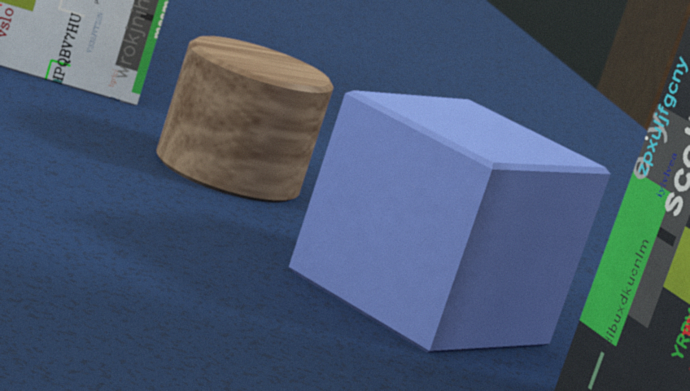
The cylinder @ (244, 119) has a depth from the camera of sixty-two centimetres.
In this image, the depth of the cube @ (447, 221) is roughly fifty-four centimetres.
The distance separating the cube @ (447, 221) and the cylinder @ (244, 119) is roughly ten centimetres.
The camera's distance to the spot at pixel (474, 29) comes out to one hundred three centimetres.
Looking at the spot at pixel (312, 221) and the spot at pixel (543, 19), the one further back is the spot at pixel (543, 19).
